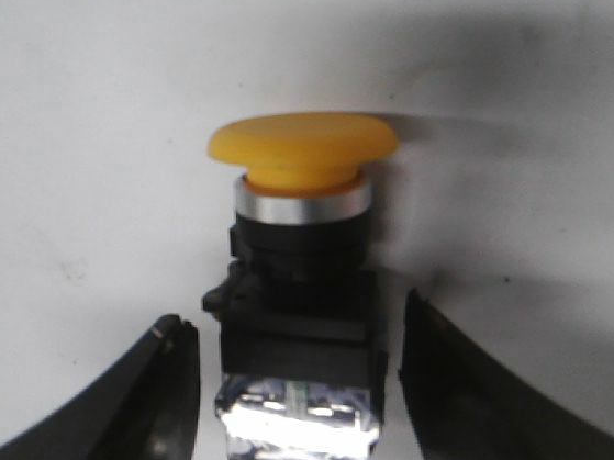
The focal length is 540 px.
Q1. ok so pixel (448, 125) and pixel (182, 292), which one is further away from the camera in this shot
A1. pixel (182, 292)

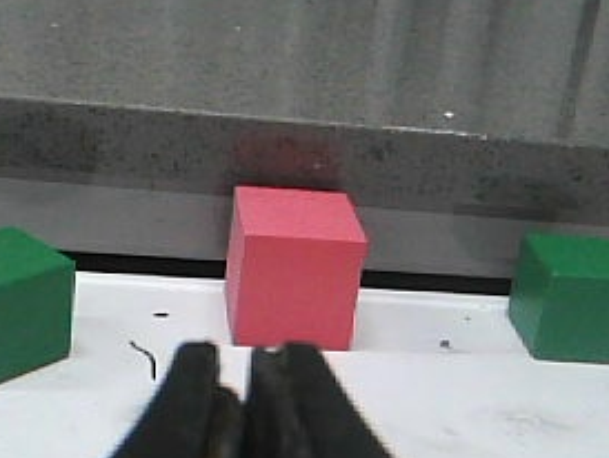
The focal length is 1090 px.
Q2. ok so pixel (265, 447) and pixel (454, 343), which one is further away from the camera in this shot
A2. pixel (454, 343)

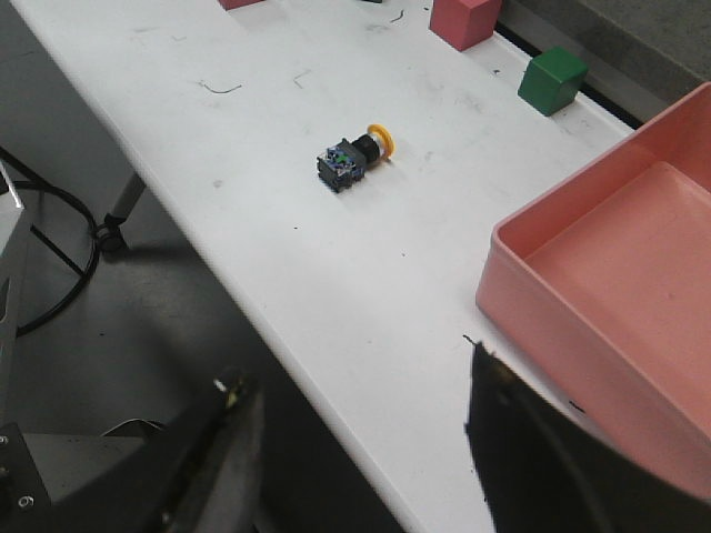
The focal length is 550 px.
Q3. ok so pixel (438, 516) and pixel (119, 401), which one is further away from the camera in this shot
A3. pixel (119, 401)

